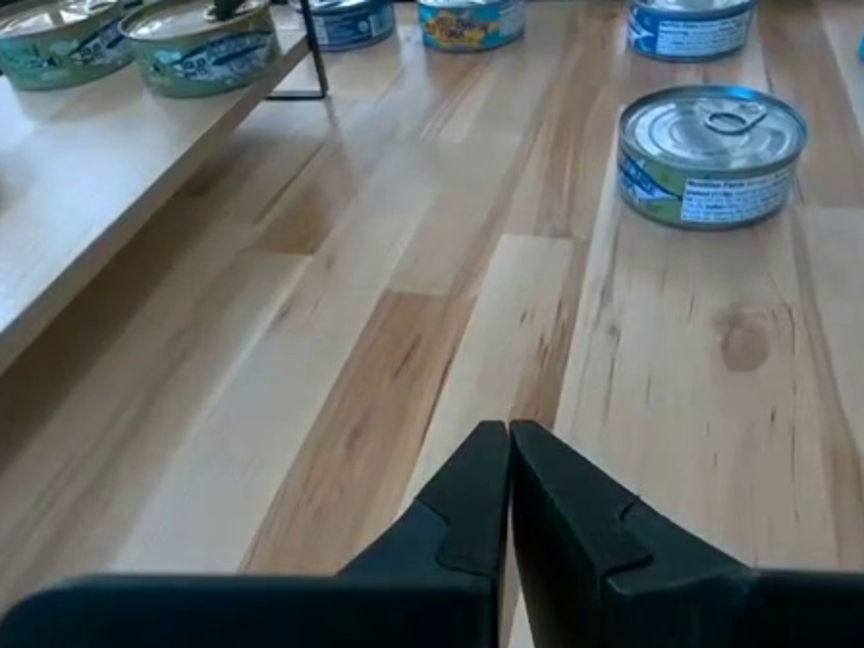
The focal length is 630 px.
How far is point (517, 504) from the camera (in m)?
0.09
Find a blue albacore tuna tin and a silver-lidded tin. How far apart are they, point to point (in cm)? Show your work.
Blue albacore tuna tin: pixel (689, 26), depth ≈ 41.2 cm
Silver-lidded tin: pixel (346, 31), depth ≈ 49.9 cm
Difference across the image ≈ 24.6 cm
Depth difference = 49.9 − 41.2 = 8.7 cm
Distance = √(difference across the image² + depth difference²) = √(24.6² + 8.7²) = 26.1 cm
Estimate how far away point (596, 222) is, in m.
0.30
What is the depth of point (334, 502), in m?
0.21
